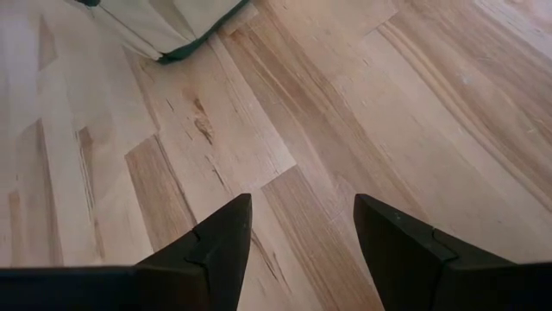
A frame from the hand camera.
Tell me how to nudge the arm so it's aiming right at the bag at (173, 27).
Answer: 102 millimeters to the left and 75 millimeters up
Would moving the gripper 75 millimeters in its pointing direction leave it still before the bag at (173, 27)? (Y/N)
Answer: Y
